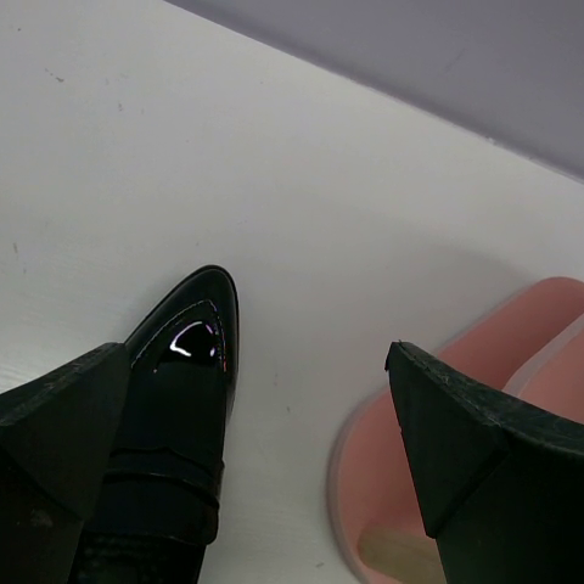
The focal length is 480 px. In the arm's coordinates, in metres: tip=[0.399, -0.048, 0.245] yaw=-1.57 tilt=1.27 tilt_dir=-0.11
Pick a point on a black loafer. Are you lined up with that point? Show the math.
Black loafer: pixel (152, 526)
Where the gripper would land if lowered straight down: (184, 412)
Offset right in the picture: about -0.015 m
Offset up in the picture: about -0.060 m
Picture right, in the arm's axes = (cos(yaw), sin(yaw)) = (cos(-1.57), sin(-1.57)) = (0.001, -1.000)
Picture up, in the arm's axes = (-sin(yaw), cos(yaw)) = (1.000, 0.001)
Move = offset right * picture right + offset up * picture up = -0.015 * (0.001, -1.000) + (-0.060) * (1.000, 0.001) = (-0.060, 0.015) m
Target = tip + move = (0.399, -0.048) + (-0.060, 0.015) = (0.339, -0.033) m
Length of the move = sqrt((-0.060)^2 + 0.015^2) = 0.062 m
Lined up (within 0.02 m)? 0.062 >= 0.02, so no
